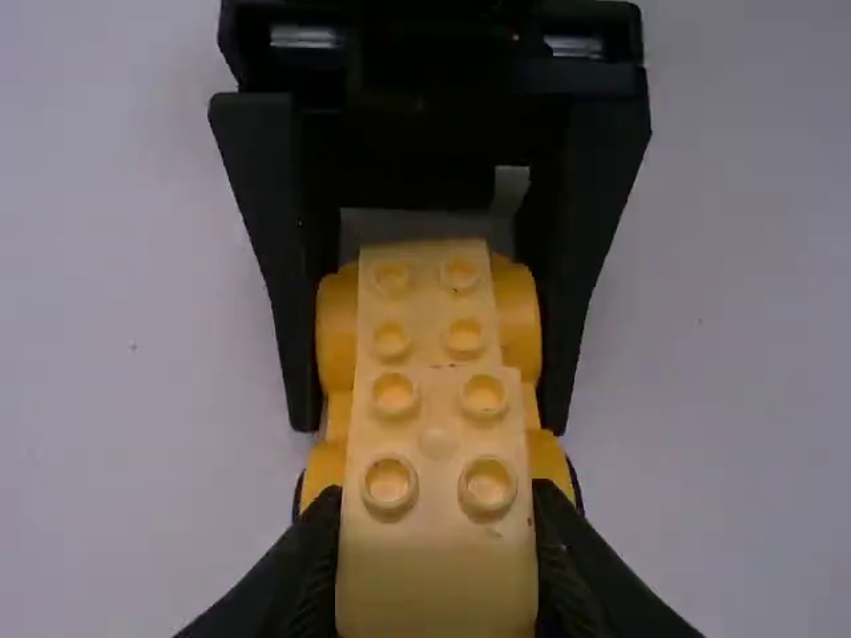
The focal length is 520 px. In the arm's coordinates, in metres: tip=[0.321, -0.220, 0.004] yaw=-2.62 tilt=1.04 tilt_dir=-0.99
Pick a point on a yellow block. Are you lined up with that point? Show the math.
Yellow block: at (439, 565)
Going straight down, the gripper lands at: (439, 512)
Offset right in the image ≈ 0.000 m
Offset up in the image ≈ -0.009 m
Image right, in the arm's axes = (cos(yaw), sin(yaw)) = (cos(-2.62), sin(-2.62)) = (-0.867, -0.498)
Image up, in the arm's axes = (-sin(yaw), cos(yaw)) = (0.498, -0.867)
Move = offset right * image right + offset up * image up = 0.000 * (-0.867, -0.498) + (-0.009) * (0.498, -0.867) = (-0.004, 0.008) m
Goal = tip + move = (0.321, -0.220) + (-0.004, 0.008) = (0.317, -0.212) m
Length of the move = sqrt((-0.004)^2 + 0.008^2) = 0.009 m
Lined up (within 0.02 m)? 0.009 < 0.02, so yes
